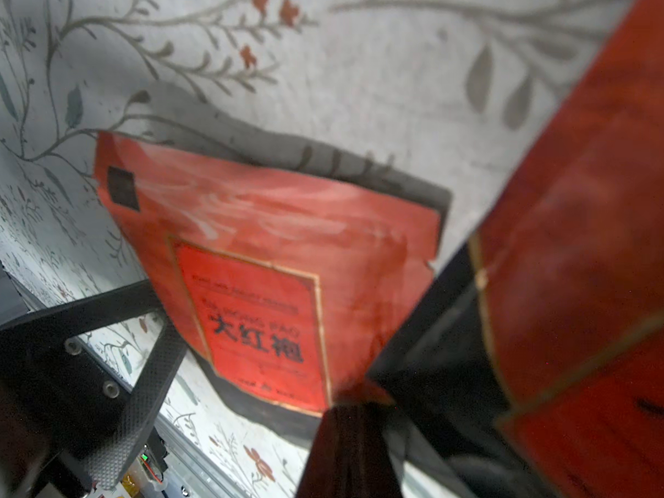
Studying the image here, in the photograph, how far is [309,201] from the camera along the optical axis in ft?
0.230

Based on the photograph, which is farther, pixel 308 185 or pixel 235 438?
pixel 235 438

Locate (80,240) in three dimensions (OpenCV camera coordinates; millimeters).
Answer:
(-132, -5, 203)

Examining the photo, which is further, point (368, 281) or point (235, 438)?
point (235, 438)

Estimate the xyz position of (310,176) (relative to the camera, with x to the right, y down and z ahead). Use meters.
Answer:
(-0.004, -0.013, 0.068)

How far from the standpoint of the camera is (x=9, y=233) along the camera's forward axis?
35.7 centimetres

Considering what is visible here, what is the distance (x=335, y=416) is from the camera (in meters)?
0.093

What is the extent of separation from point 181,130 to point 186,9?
0.092 feet

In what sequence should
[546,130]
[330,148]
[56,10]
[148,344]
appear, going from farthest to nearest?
1. [148,344]
2. [56,10]
3. [330,148]
4. [546,130]

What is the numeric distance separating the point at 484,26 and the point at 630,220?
2.6cm

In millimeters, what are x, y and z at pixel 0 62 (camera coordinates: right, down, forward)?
(-138, -73, 157)

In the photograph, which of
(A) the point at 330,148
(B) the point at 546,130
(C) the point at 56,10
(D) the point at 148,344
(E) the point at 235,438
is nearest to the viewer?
(B) the point at 546,130

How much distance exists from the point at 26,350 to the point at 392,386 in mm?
134

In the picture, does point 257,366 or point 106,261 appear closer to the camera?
point 257,366

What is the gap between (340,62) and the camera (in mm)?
54

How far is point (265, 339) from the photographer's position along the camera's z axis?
0.099 m

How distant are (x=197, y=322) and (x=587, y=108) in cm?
10.5

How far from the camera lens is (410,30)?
0.046 m

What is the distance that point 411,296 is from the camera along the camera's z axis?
6.4cm

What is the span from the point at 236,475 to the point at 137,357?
0.294ft

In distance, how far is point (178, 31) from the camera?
75 mm

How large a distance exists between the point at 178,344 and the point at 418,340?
10.8 cm

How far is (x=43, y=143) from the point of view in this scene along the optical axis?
0.169 metres
